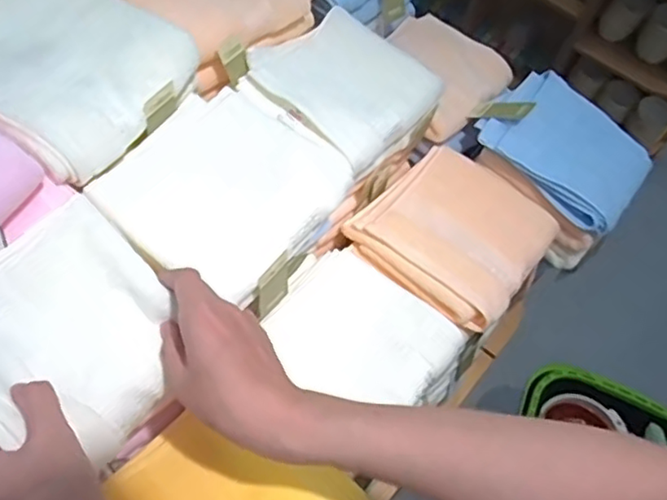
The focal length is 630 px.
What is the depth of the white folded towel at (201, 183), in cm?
61.5
